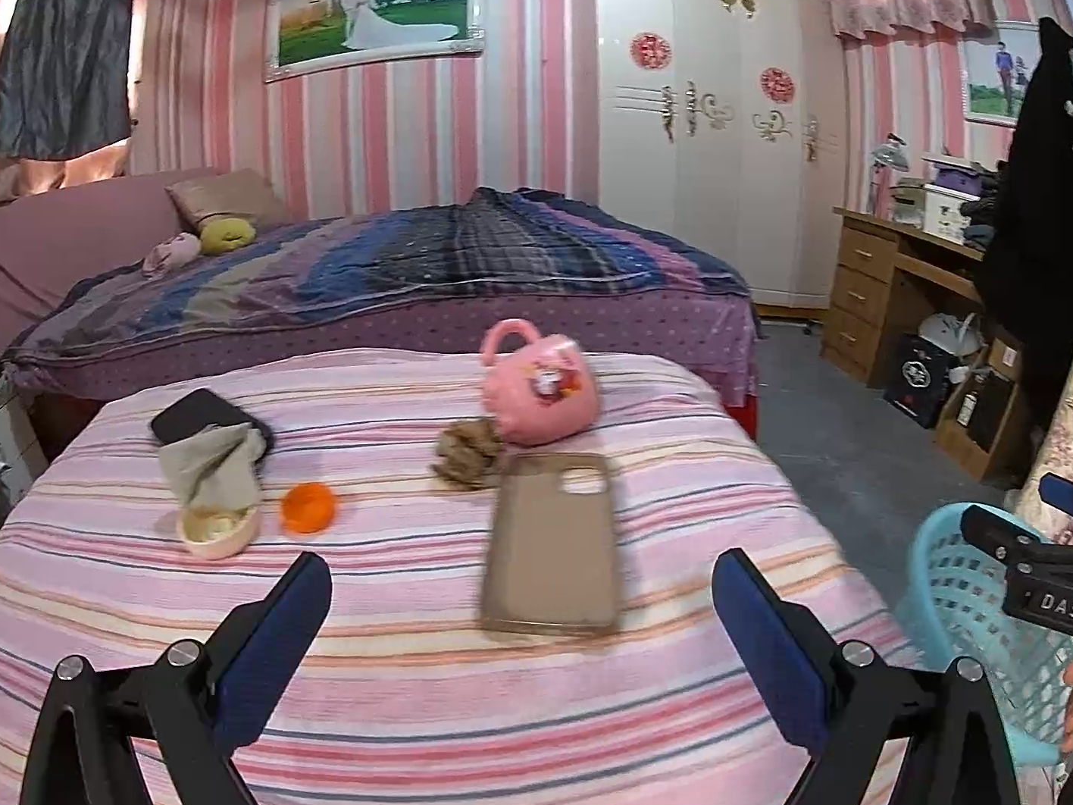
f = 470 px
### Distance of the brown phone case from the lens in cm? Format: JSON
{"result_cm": 26.7}

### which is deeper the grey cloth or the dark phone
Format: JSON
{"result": "dark phone"}

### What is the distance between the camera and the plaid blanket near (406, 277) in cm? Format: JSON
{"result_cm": 89.2}

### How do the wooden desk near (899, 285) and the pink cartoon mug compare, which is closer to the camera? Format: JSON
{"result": "pink cartoon mug"}

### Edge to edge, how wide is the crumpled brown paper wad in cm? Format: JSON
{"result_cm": 4.3}

